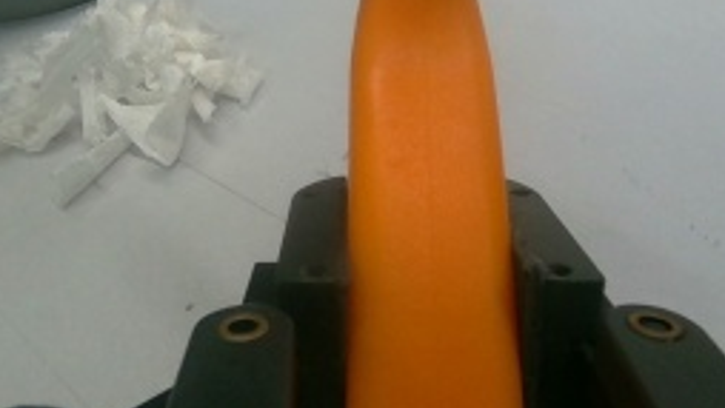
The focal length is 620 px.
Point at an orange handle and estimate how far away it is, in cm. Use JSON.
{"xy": [435, 363], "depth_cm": 7.7}
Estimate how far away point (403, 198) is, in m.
0.087
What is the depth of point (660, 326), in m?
0.072
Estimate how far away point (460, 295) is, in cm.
8.1
